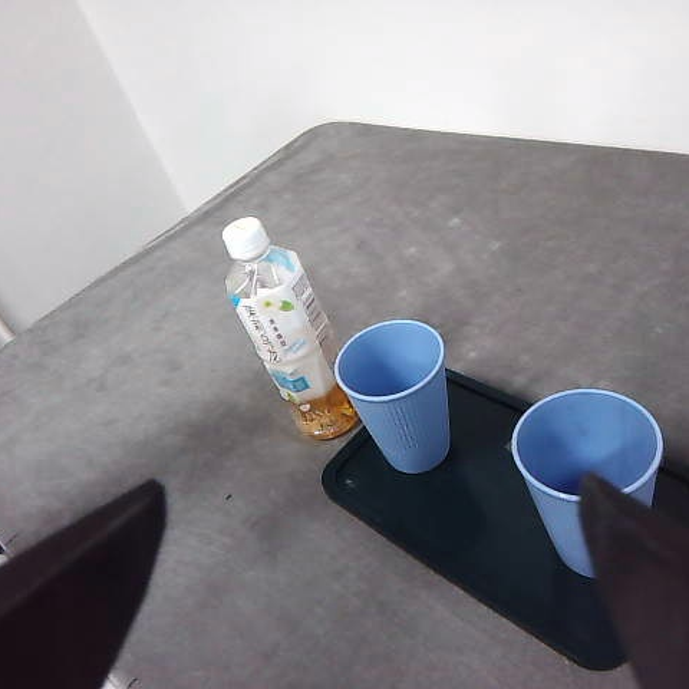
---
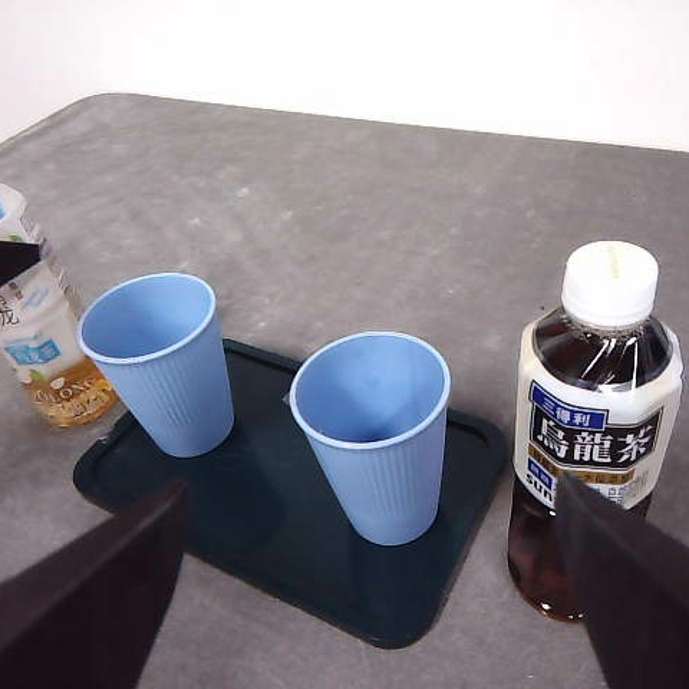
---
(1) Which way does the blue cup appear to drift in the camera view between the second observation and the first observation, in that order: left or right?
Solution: right
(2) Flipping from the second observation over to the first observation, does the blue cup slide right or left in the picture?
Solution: right
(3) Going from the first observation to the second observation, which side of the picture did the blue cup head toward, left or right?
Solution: left
